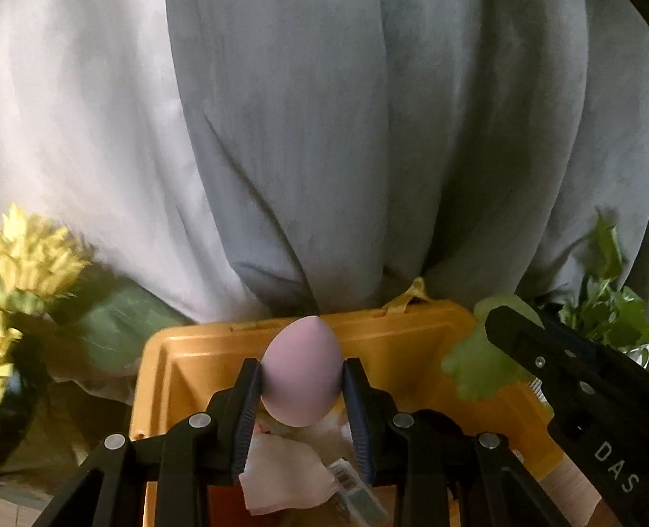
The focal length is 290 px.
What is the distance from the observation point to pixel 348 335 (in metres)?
0.237

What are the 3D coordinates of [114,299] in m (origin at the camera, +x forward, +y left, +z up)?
(0.176, 0.156, -0.024)

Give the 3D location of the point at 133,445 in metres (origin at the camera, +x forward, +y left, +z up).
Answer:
(0.056, 0.053, -0.050)

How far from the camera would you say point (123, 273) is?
18.8cm

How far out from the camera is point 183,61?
6.79 inches

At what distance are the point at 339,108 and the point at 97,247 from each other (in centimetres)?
19.1

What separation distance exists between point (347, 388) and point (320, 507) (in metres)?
0.178

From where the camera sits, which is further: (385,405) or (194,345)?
(194,345)

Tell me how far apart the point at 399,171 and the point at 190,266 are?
17.7cm

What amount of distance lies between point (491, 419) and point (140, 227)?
32.0 centimetres

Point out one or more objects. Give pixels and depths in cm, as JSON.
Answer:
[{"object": "small package", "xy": [356, 496], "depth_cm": 16.8}, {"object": "pink egg-shaped sponge", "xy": [300, 373], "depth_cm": 9.7}, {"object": "yellow plastic bin", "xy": [190, 349], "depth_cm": 19.9}]

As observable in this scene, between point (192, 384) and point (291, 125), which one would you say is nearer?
point (291, 125)

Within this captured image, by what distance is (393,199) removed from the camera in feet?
0.710

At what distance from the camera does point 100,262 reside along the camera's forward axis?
179 millimetres

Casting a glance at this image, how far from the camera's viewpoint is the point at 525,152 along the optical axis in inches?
6.79

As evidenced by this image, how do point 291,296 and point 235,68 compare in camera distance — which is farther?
point 291,296

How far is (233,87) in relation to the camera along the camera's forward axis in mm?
163

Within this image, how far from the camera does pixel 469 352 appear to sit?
0.145 metres
